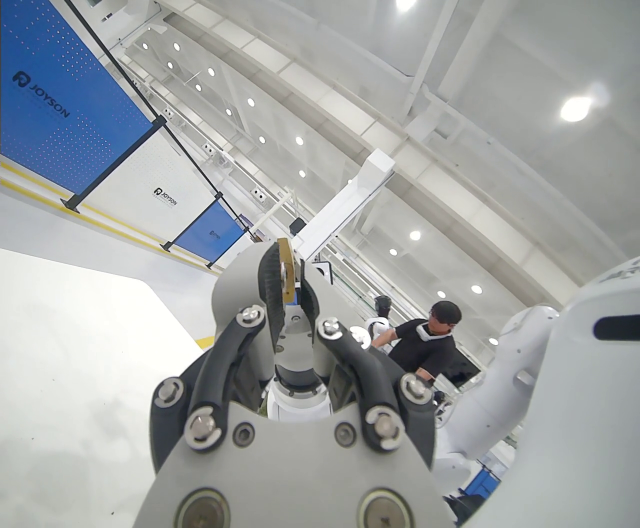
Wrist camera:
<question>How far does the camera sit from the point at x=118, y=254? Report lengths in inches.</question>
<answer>About 80.5 in.</answer>
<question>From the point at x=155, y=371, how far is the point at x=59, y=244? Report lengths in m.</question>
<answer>About 1.673 m.</answer>
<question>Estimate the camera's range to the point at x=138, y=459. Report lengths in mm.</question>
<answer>About 290 mm.</answer>
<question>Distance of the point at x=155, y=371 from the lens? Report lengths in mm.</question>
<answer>About 447 mm.</answer>
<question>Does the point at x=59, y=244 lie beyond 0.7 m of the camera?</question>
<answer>Yes.</answer>
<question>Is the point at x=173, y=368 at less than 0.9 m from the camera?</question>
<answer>Yes.</answer>
